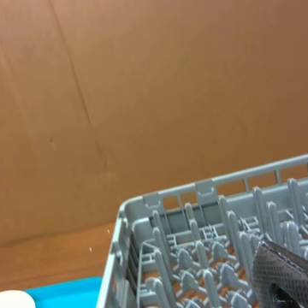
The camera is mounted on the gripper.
Measured along the approach axis, the fingertips are short of the rack at x=259, y=231 by 27.8 centimeters.
The sideways correction needed to align the end effector with the rack at x=259, y=231 is 22.1 centimeters to the right.
